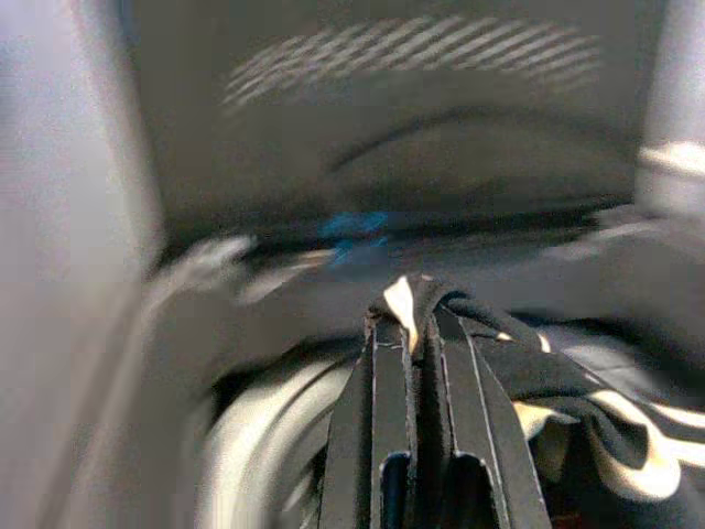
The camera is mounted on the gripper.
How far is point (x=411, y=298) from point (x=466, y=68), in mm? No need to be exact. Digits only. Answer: 266
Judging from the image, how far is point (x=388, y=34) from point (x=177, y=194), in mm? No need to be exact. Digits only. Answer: 179
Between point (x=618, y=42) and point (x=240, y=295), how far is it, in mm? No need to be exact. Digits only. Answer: 326
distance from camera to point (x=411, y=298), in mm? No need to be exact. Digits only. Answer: 101
